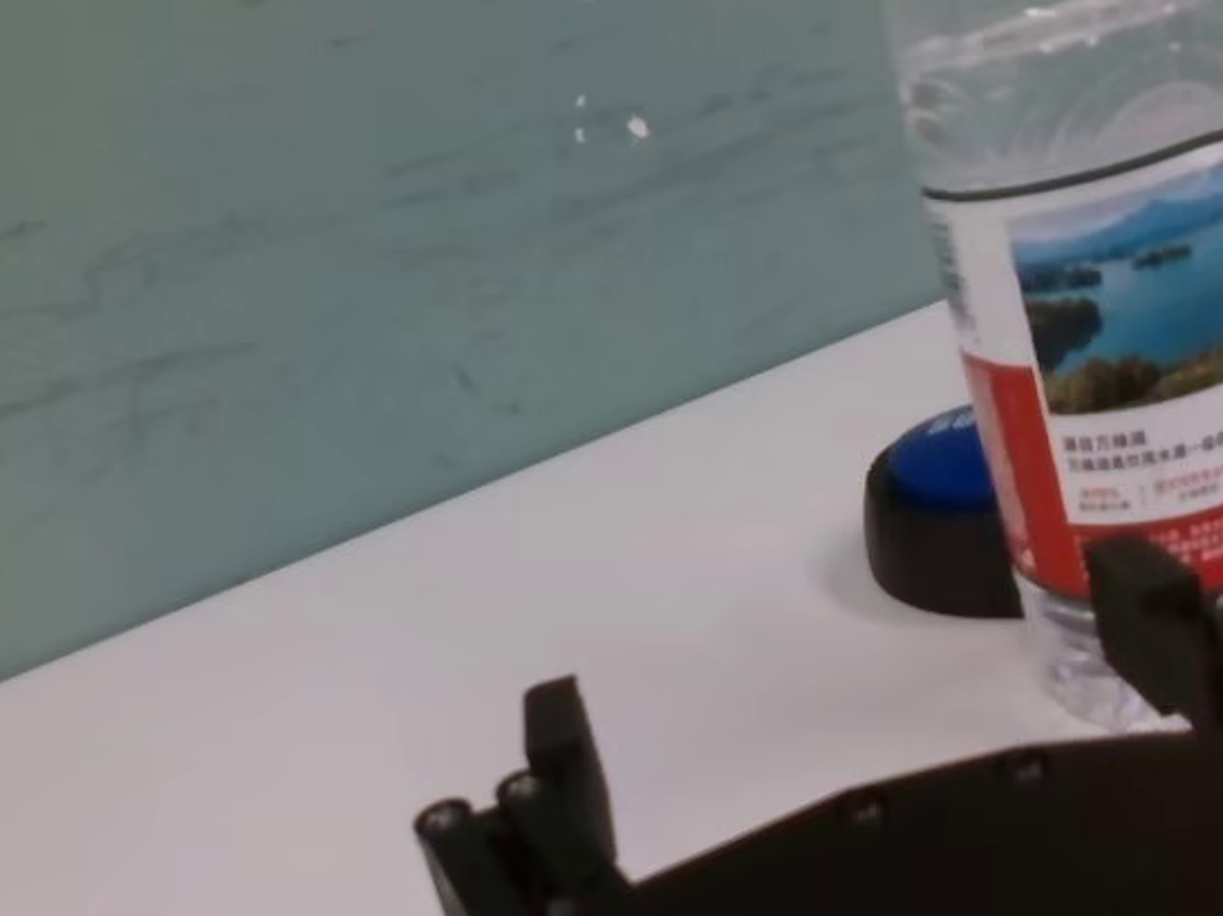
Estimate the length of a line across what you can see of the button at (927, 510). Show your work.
Physical size ≈ 5.6 cm
Opposite edges: (909, 432), (951, 615)
Size in pixels = √((951 − 909)² + (615 − 432)²) = 188 px
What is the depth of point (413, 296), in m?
0.558
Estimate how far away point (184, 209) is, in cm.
52.3
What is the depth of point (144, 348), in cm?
52.8
